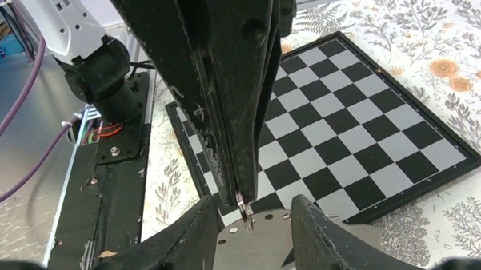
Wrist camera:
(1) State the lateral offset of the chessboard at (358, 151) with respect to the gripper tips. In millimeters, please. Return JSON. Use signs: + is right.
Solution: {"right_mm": 129}
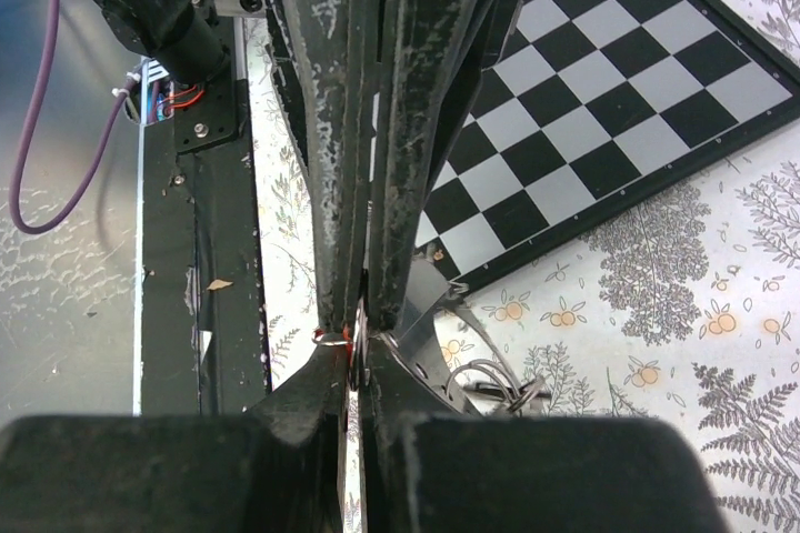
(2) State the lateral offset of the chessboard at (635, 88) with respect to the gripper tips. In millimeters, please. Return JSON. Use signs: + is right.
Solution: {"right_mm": 206}
